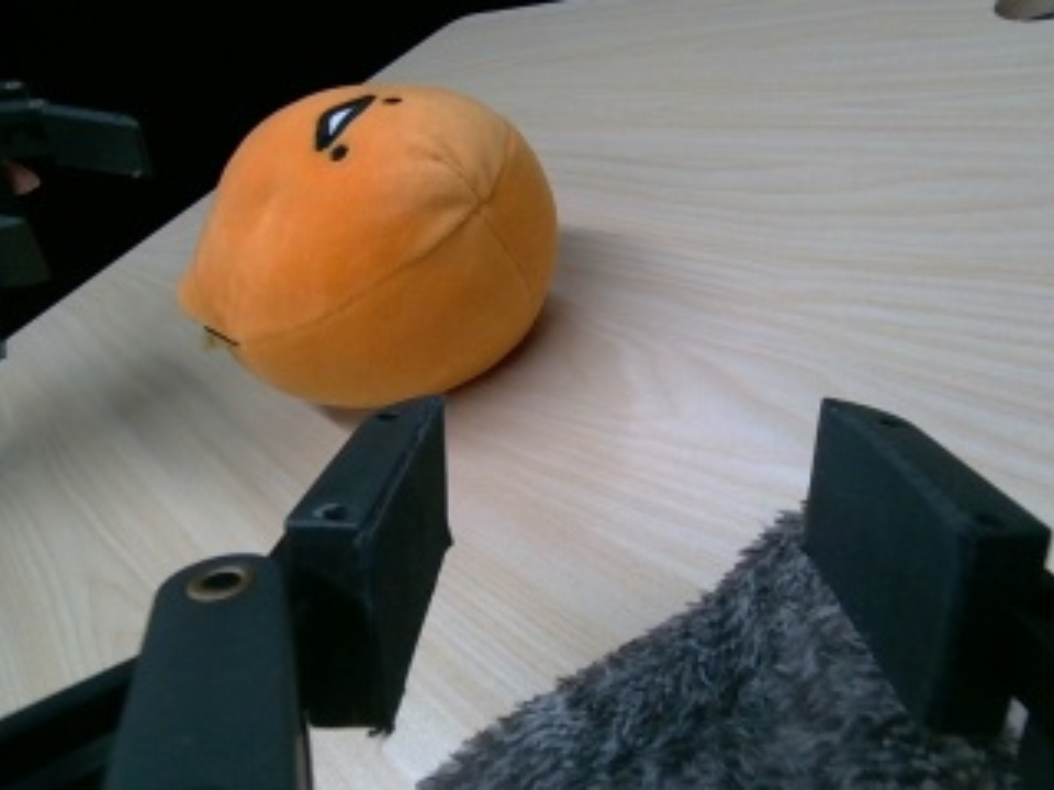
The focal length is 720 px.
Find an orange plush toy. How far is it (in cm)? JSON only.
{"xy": [363, 284], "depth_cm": 21.7}
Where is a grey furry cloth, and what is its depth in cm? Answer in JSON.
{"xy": [742, 699], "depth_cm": 12.4}
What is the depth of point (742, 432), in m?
0.211
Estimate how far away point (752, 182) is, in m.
0.303
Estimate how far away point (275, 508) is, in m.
0.268
